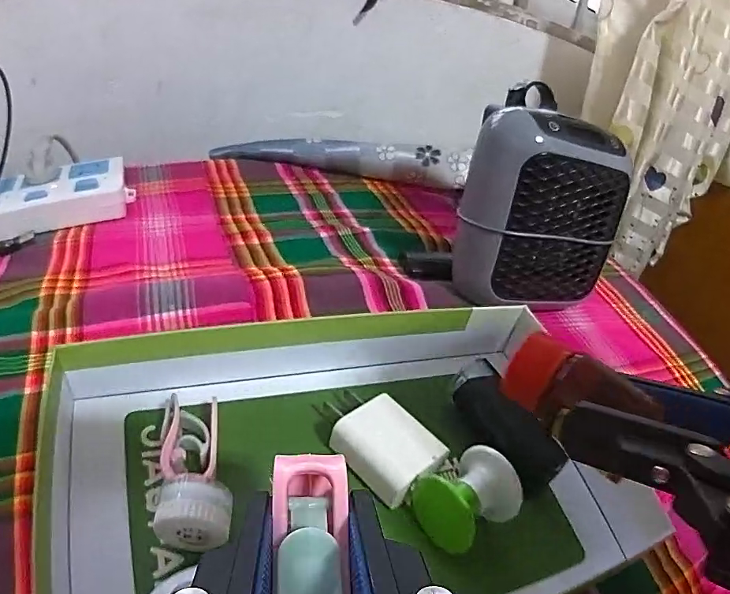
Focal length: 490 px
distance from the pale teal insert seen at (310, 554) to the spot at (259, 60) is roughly 55.7 centimeters
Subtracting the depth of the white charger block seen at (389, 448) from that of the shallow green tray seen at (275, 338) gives 3.0 centimeters.
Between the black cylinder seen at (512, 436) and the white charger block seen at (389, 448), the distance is 5.7 centimeters.
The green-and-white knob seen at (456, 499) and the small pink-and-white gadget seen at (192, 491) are 9.2 centimeters apart.
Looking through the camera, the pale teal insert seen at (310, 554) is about 9.3 centimeters away.
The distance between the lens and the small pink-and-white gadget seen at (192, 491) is 14.6 centimeters.
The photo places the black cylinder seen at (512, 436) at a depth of 20.0 centimeters.
